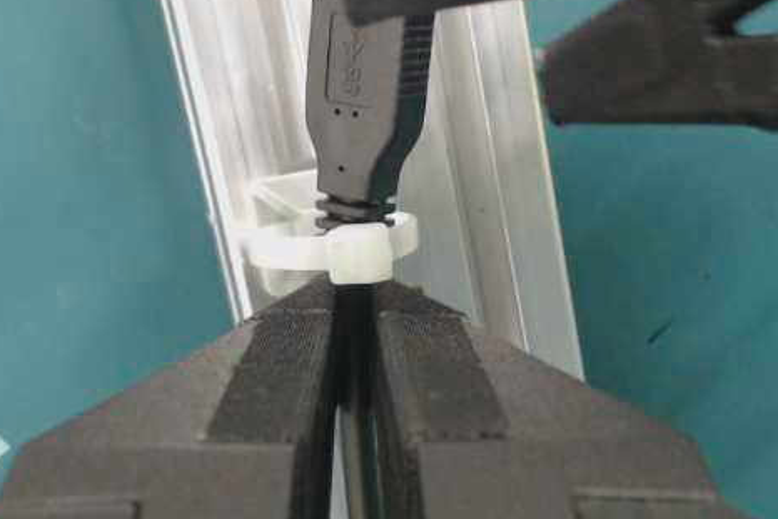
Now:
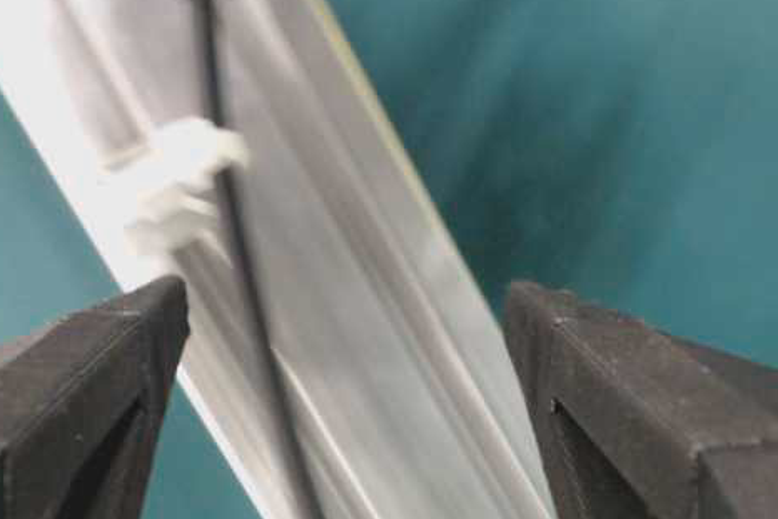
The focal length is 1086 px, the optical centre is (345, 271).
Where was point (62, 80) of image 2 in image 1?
[246, 78]
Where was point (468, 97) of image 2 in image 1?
[628, 210]
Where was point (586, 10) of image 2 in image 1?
[772, 159]
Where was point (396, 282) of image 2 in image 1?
hidden
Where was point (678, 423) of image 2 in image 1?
on the gripper
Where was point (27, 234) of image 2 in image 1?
[136, 214]
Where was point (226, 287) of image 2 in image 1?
hidden
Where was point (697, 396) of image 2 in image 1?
on the gripper
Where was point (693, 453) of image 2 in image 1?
on the gripper
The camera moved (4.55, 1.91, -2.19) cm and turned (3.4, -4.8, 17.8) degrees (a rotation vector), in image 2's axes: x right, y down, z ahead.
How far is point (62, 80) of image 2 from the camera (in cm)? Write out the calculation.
Same point in image 1: (246, 78)
Lens distortion: small
Without the rotation = (246, 78) rotated by (-3.4, 4.8, -17.8) degrees = (293, 169)
Shift in x = 293 - 62 = 231 px
Pixels from centre = 293 - 345 = -52 px
Depth = (focal length * move right - pixels from centre * move ahead) / shift = (1086 * 4.55 - (-52) * (-2.19)) / 231 = (4941.3 - 113.88) / 231 = 4827.42 / 231 = 20.9 cm
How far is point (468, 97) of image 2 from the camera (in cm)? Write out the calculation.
Same point in image 1: (628, 210)
Lens distortion: small
Without the rotation = (628, 210) rotated by (-3.4, 4.8, -17.8) degrees = (702, 173)
Shift in x = 702 - 468 = 234 px
Pixels from centre = 702 - 345 = 357 px
Depth = (focal length * move right - pixels from centre * move ahead) / shift = (1086 * 4.55 - 357 * (-2.19)) / 234 = (4941.3 - (-781.83)) / 234 = 5723.13 / 234 = 24.5 cm
